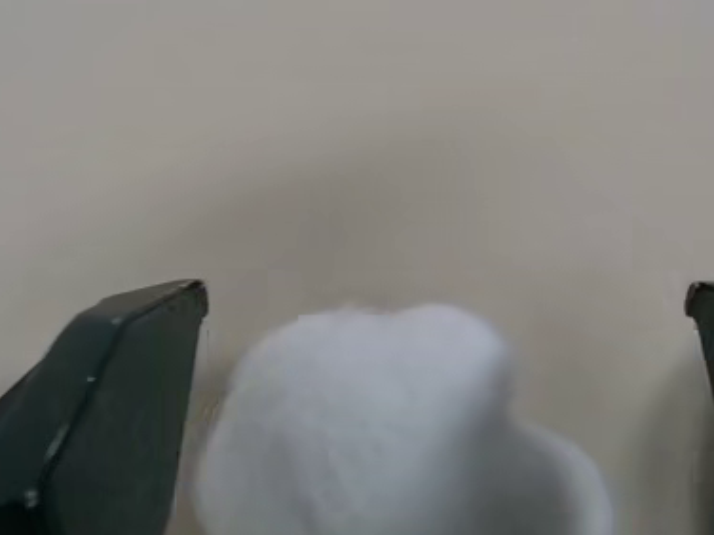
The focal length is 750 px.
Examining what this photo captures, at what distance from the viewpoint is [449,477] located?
10.6cm

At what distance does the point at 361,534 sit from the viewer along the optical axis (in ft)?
0.335

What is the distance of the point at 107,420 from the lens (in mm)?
69

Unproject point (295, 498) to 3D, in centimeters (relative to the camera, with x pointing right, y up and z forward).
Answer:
(-0.9, -3.3, 10.6)

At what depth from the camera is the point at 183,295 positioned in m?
0.097

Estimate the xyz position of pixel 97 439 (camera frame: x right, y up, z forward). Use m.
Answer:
(-0.023, -0.015, 0.067)

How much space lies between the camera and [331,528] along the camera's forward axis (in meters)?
0.103

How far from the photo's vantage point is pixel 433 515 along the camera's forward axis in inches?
4.07

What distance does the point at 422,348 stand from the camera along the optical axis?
0.377 feet

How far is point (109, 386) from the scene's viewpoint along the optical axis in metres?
0.070

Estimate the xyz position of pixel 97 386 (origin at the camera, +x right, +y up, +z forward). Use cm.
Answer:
(-2.3, -1.1, 6.8)

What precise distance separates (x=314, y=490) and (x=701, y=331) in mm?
59

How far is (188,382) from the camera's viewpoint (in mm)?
96
